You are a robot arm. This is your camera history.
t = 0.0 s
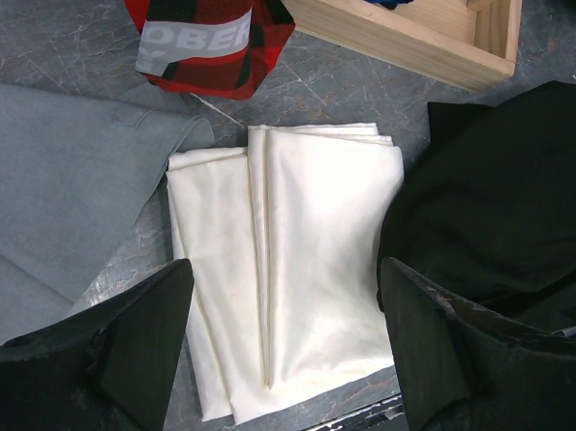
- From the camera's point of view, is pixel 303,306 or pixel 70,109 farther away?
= pixel 303,306
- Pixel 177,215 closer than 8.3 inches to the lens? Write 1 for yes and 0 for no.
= 0
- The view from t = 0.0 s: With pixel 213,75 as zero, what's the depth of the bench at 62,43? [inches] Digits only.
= 3.7
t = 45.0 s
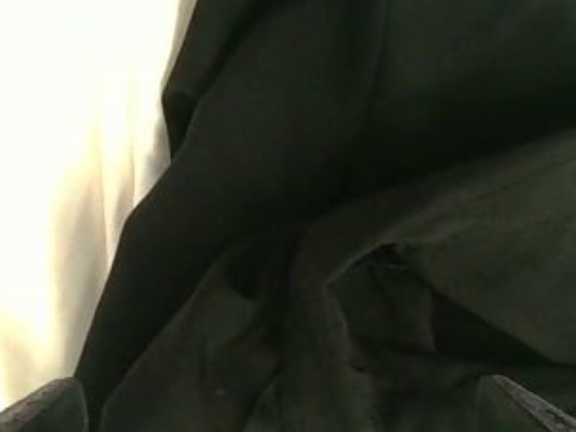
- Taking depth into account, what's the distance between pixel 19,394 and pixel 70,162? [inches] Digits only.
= 3.0
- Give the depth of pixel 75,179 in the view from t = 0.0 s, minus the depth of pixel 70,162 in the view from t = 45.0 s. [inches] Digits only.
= 2.3
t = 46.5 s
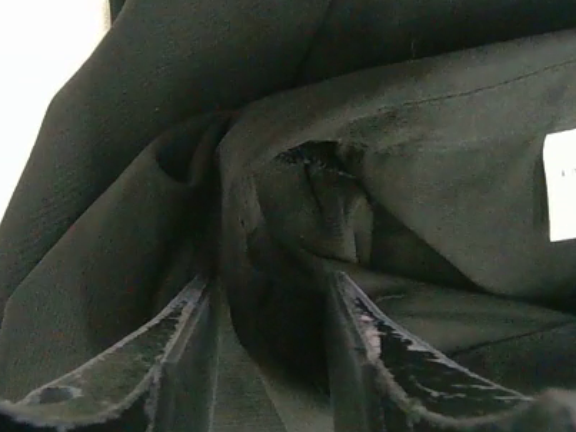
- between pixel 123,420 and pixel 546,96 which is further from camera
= pixel 546,96
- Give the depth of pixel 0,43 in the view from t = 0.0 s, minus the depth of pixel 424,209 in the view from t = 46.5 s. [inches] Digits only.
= 5.6
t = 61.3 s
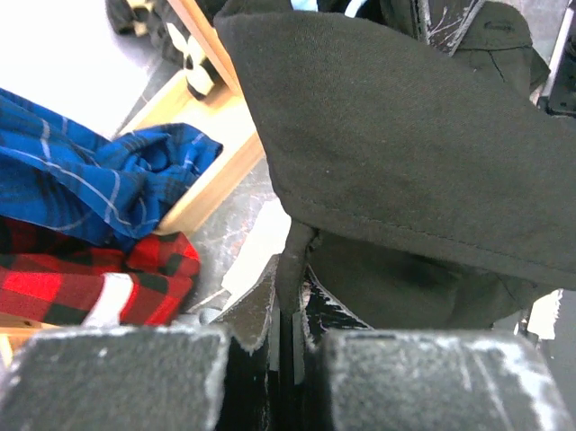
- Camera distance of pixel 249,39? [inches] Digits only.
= 3.3
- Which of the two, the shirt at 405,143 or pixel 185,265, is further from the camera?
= pixel 185,265
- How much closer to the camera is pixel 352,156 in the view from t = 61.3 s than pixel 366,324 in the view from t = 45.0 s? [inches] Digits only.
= 4.9
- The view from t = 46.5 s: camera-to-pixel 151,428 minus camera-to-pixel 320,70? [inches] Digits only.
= -2.7
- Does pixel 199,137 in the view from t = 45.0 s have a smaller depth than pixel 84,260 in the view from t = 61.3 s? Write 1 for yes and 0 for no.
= 1
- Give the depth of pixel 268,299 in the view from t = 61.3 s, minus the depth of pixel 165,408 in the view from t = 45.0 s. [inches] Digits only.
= -3.8
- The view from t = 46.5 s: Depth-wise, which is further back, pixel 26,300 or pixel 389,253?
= pixel 389,253
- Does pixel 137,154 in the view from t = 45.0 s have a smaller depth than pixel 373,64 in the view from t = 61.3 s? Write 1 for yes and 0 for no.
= 0
